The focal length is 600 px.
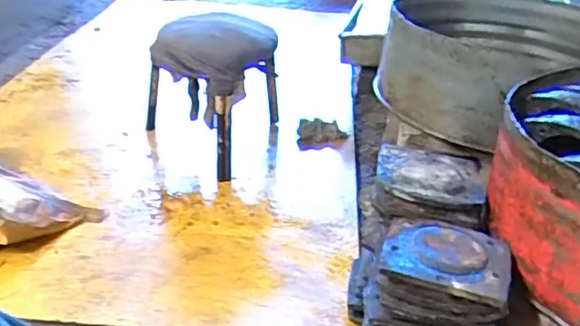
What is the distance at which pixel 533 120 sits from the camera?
0.83 m

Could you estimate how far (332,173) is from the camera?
4.828 ft

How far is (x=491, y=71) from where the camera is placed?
1046 mm

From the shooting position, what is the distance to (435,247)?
779mm

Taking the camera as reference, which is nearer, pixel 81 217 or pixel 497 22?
pixel 81 217

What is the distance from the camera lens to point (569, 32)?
1.36 metres

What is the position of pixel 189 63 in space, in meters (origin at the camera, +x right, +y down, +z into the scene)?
(-0.207, -0.206, 1.245)

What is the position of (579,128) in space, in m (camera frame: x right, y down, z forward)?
(0.382, -0.045, 0.793)

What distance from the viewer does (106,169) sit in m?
1.39

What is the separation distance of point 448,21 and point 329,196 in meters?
0.49

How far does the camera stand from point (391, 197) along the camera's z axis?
864 millimetres

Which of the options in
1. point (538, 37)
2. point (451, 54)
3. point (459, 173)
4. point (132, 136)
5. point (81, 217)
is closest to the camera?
point (459, 173)

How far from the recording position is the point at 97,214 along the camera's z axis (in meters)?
1.22

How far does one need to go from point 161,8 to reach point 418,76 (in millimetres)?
1145

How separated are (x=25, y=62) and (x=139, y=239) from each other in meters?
0.88

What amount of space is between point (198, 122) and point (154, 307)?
48.0cm

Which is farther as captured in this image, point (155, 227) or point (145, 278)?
point (155, 227)

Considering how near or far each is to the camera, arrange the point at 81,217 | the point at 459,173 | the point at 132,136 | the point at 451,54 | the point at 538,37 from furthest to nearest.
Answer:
the point at 132,136 > the point at 538,37 > the point at 81,217 > the point at 451,54 > the point at 459,173

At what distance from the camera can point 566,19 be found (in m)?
1.35

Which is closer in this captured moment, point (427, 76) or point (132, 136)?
point (427, 76)

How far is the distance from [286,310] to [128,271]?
29.7cm

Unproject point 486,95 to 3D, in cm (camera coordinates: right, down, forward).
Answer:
(35.1, -12.2, 107.4)

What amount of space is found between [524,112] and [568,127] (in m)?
0.09
